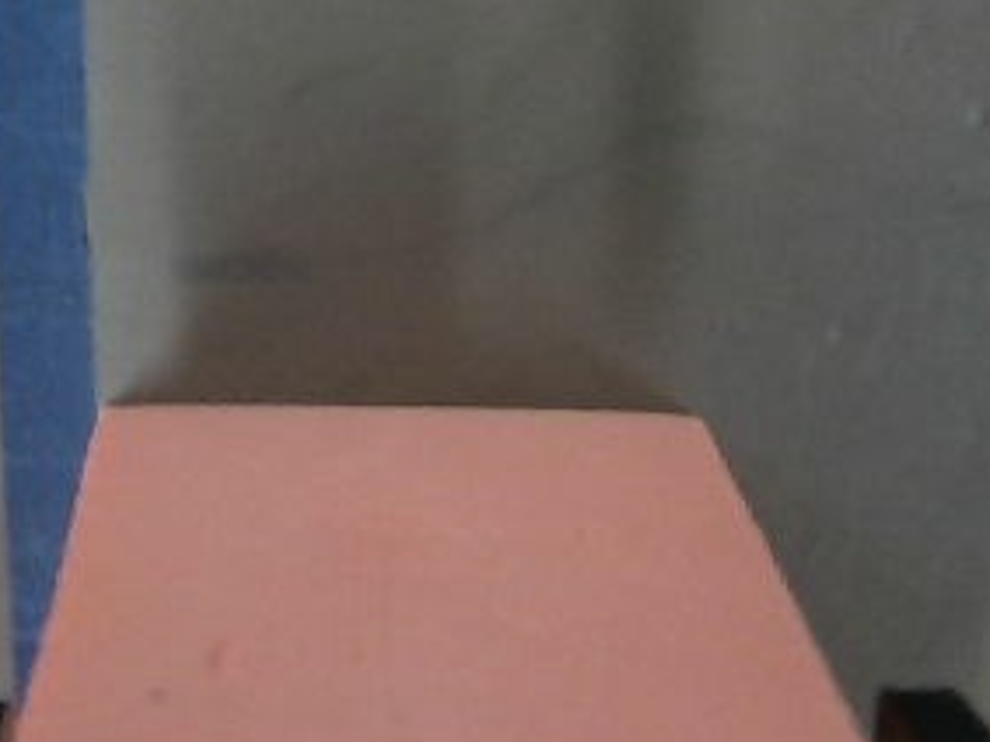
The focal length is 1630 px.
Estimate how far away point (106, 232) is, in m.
0.166
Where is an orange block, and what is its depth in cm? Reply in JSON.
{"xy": [425, 705], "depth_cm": 11.7}
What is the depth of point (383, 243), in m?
0.166
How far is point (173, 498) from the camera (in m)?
0.146
